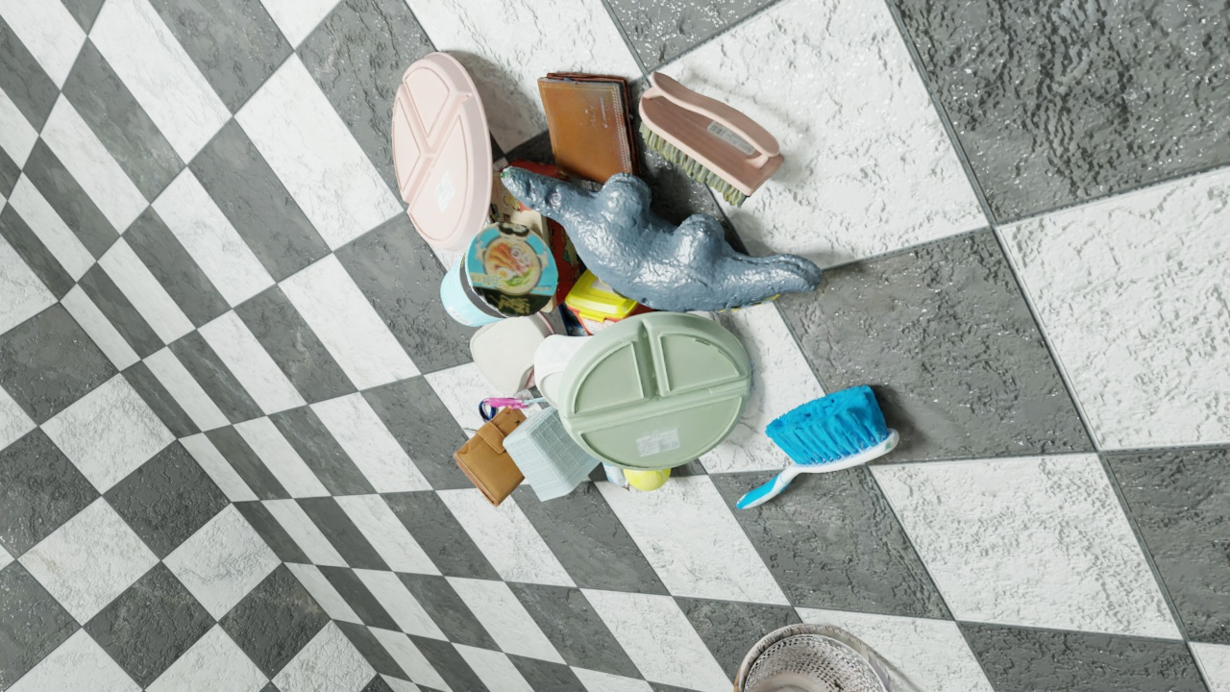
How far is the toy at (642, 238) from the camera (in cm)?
92.8
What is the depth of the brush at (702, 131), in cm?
82.8
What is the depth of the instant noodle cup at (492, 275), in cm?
101.5
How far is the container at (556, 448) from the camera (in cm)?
131.9
